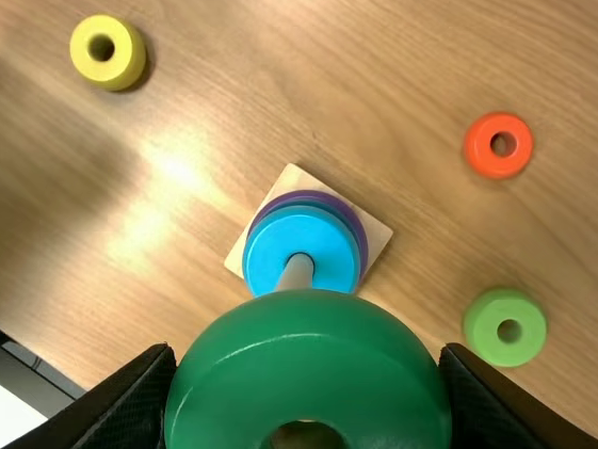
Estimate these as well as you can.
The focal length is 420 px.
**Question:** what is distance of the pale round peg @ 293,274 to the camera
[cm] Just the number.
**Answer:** 18.7

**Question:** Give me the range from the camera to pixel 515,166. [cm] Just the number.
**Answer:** 26.3

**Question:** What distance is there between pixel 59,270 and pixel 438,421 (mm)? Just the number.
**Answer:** 309

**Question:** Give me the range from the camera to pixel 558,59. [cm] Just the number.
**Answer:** 27.3

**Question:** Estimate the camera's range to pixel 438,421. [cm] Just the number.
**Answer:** 7.8

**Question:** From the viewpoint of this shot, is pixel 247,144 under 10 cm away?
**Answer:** No.

